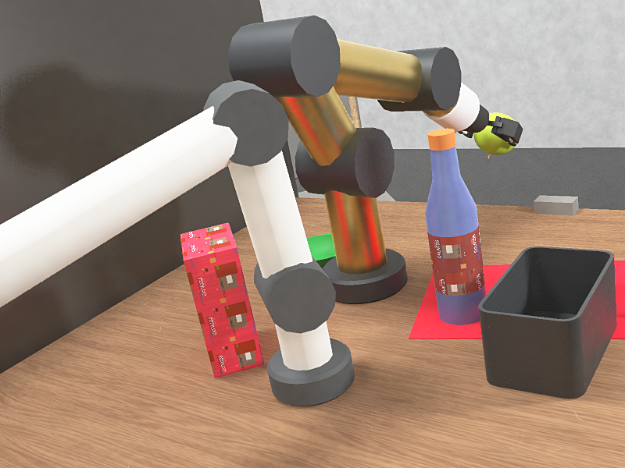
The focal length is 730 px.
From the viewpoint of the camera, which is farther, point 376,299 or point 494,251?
point 494,251

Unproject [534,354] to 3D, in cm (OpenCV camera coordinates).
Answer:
(21.5, 11.7, 70.3)

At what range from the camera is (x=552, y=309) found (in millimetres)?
855

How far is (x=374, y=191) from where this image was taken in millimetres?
937

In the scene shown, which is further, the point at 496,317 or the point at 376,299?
the point at 376,299

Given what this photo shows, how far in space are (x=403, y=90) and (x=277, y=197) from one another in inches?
14.91

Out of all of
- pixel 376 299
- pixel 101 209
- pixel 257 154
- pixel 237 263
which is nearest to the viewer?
pixel 101 209

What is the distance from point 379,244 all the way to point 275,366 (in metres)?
0.264

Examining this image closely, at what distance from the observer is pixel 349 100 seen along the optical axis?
286.4cm

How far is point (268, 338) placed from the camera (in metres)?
0.932

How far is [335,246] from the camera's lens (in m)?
0.994

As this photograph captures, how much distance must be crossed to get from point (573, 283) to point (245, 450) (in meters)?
0.410

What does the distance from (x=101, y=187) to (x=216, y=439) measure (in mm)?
301

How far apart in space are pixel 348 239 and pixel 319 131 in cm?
16.1

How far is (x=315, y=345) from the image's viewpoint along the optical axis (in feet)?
2.522

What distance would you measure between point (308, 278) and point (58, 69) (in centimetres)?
53.4

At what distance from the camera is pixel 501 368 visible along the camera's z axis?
730 mm

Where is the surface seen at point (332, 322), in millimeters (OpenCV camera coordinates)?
(26, 115, 942)

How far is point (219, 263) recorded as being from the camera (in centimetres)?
82.1

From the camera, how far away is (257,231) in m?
0.724

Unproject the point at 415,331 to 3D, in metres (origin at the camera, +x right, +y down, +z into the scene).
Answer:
(0.124, 0.118, 0.877)

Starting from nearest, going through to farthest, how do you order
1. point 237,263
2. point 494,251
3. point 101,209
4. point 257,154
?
point 101,209 < point 257,154 < point 237,263 < point 494,251
